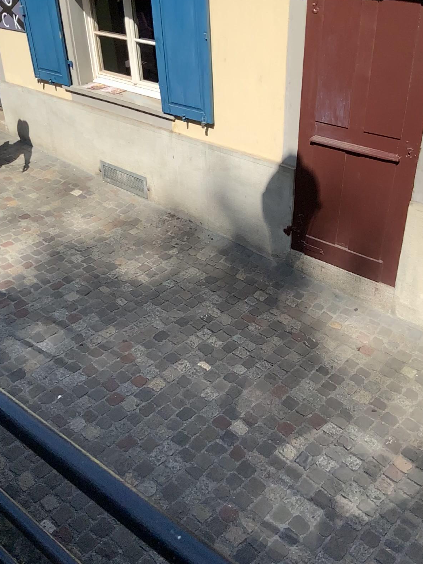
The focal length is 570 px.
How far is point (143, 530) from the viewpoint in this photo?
59 centimetres

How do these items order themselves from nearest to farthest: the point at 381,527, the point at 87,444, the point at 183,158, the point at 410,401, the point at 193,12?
the point at 381,527, the point at 87,444, the point at 410,401, the point at 193,12, the point at 183,158

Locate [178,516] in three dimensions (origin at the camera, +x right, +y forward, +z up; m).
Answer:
(-0.17, 2.91, -1.18)

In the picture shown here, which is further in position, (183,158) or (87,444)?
(183,158)

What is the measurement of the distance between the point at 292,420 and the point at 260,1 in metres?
2.74

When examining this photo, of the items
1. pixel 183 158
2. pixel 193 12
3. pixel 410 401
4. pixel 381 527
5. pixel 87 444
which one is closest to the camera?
pixel 381 527

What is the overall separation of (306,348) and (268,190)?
1285 millimetres

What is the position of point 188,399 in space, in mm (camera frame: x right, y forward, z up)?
(-142, 3587, -734)

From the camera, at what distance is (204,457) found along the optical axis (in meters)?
3.22

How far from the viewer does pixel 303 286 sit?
14.8 ft

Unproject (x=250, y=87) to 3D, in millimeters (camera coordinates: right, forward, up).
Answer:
(282, 4108, 1425)

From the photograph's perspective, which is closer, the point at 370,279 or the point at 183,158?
the point at 370,279

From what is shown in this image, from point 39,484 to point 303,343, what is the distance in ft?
6.36

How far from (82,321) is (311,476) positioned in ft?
6.46

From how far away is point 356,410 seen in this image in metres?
3.52

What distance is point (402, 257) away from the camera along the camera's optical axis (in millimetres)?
3884

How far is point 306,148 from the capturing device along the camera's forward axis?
158 inches

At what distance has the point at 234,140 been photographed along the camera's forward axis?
14.6 ft

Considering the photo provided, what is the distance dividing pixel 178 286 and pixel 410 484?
222 centimetres

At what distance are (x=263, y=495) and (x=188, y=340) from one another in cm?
130

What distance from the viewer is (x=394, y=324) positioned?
4.11 metres

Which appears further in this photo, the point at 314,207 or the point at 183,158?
the point at 183,158

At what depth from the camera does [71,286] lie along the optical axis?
4.48 metres
